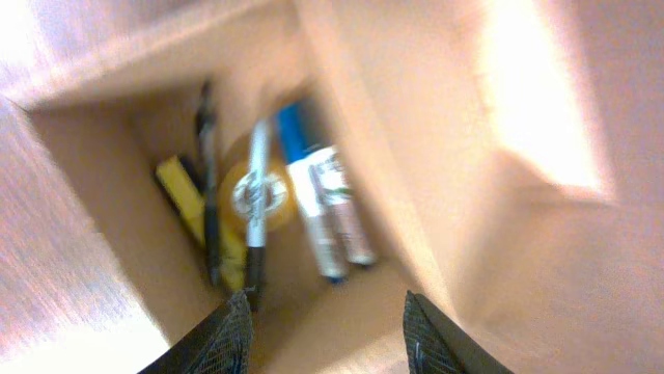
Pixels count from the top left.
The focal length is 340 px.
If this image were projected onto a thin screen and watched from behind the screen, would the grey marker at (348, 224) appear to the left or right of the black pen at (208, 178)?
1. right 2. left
2. left
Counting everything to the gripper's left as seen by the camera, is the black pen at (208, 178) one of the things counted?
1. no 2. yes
2. yes
